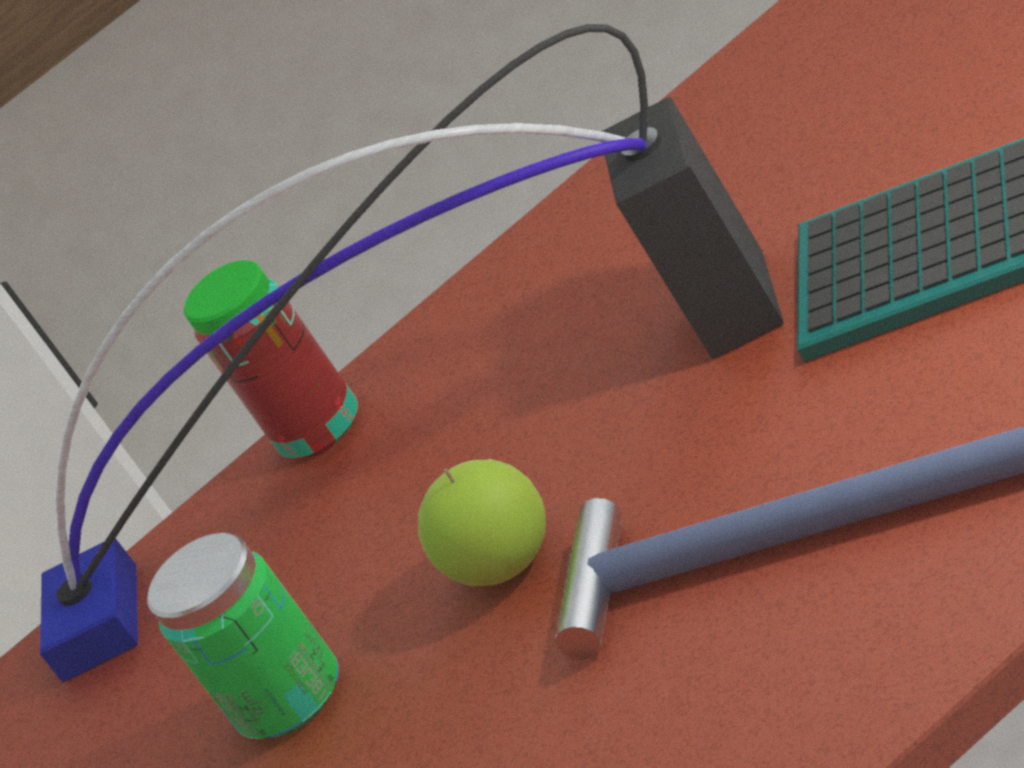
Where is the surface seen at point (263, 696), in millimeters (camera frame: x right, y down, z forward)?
(-149, 187, 2167)

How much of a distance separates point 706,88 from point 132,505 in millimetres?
514

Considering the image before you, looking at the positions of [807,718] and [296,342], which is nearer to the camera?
[807,718]

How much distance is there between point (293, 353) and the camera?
236.6 centimetres

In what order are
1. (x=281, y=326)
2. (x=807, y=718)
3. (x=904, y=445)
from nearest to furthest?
(x=807, y=718), (x=904, y=445), (x=281, y=326)

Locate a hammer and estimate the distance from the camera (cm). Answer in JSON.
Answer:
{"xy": [757, 528], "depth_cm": 208.0}

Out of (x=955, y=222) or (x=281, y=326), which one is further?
(x=281, y=326)

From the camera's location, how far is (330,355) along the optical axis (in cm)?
434.1

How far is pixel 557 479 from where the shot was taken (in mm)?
2252

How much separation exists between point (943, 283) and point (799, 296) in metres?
0.104

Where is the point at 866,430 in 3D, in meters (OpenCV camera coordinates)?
(0.209, 0.027, 2.134)

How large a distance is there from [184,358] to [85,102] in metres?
2.980

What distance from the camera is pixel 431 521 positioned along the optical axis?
7.115 feet

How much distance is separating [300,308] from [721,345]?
88.03 inches

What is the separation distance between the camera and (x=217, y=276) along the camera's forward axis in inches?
93.51

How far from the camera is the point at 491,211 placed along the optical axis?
440.6 cm

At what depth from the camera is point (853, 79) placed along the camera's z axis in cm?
242.8

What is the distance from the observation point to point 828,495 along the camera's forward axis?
2063 mm
